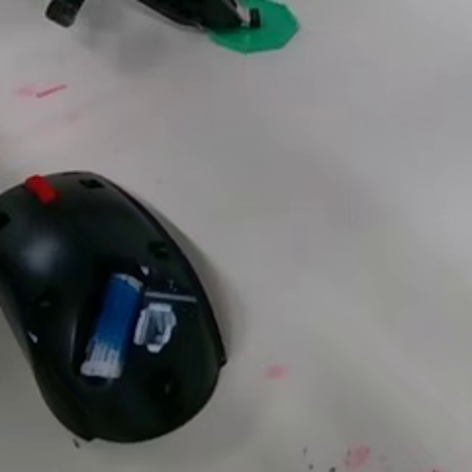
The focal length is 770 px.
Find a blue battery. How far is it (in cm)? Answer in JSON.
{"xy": [116, 324], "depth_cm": 22.4}
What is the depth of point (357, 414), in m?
0.227
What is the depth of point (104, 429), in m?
0.218
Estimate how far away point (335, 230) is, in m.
0.282
